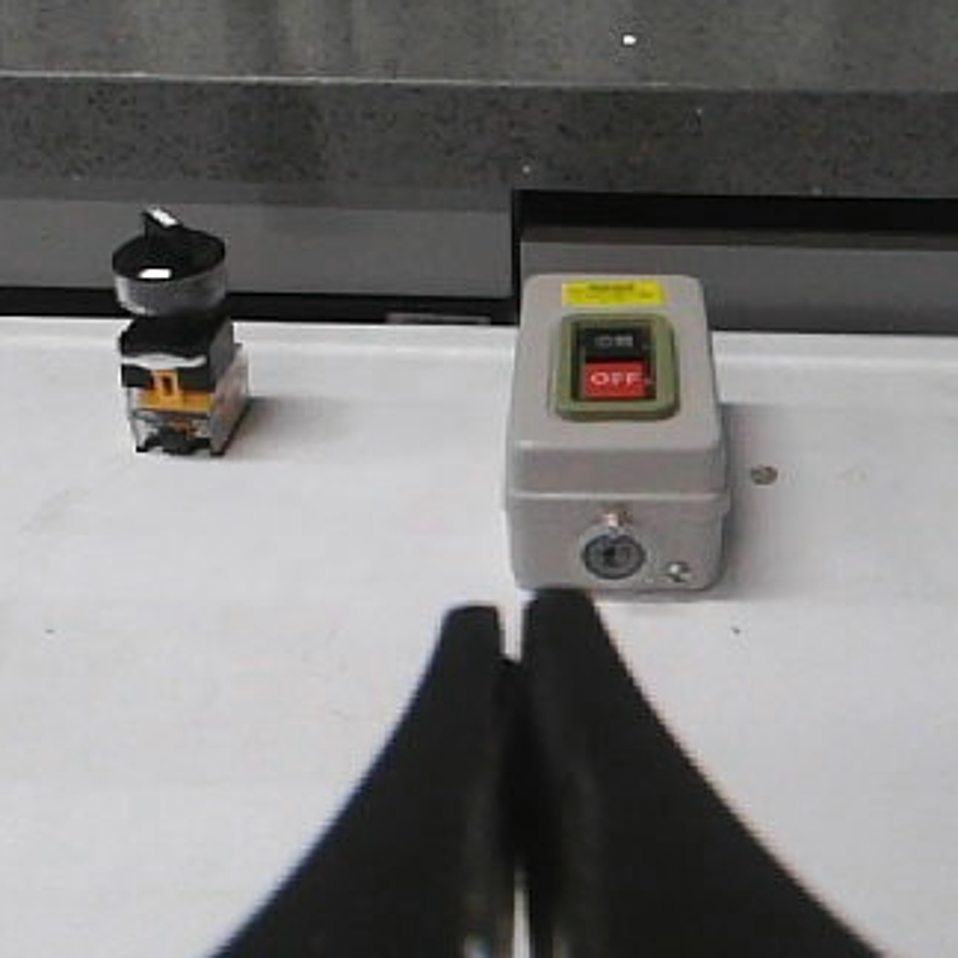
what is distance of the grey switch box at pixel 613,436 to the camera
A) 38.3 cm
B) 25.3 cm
A
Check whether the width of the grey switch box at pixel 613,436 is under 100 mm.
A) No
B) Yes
B
